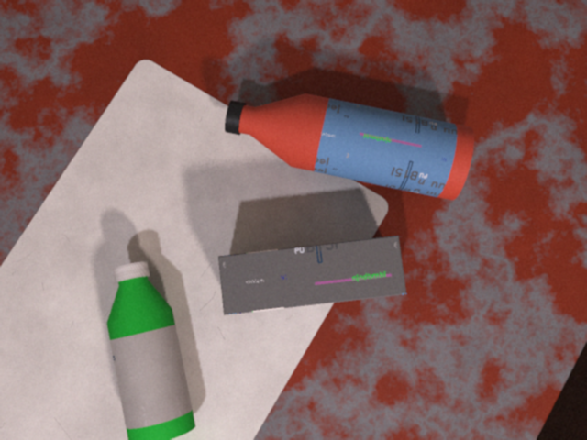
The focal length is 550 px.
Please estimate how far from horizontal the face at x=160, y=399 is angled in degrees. roughly 24°
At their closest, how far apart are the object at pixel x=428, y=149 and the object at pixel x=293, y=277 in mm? roughly 47 millimetres
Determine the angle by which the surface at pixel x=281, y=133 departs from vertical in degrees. roughly 53°
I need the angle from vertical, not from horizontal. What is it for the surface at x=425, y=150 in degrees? roughly 82°
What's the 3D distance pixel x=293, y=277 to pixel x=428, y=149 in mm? roughly 159 millimetres
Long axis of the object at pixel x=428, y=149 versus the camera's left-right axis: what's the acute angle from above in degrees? roughly 12°
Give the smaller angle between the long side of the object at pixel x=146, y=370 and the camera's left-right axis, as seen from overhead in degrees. roughly 77°
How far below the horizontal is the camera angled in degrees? roughly 83°
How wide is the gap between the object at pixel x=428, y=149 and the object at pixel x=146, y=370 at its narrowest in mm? roughly 139 millimetres
